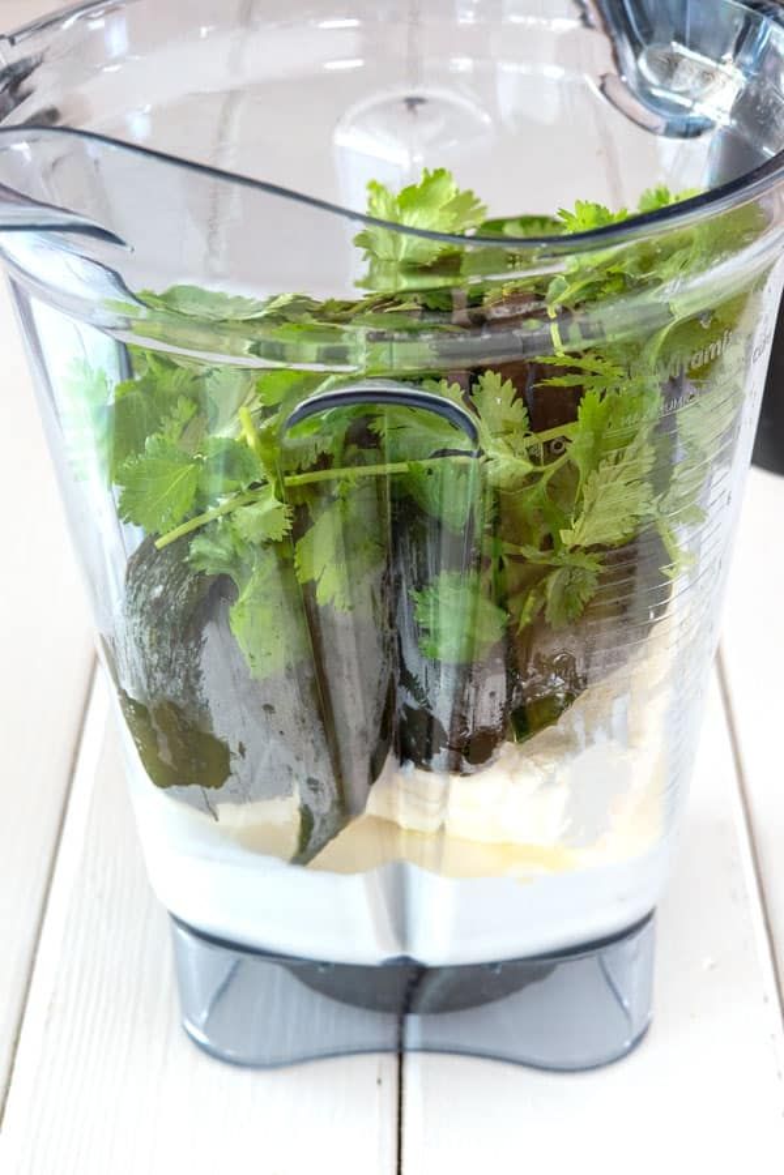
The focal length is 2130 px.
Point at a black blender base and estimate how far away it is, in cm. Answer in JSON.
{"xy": [416, 1005], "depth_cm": 57.0}
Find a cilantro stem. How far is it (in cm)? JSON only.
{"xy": [292, 482], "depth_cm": 44.9}
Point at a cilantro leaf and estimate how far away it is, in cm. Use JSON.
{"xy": [268, 616], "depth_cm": 46.6}
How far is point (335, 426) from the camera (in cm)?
44.2
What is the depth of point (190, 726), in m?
0.493
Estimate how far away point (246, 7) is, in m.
0.568
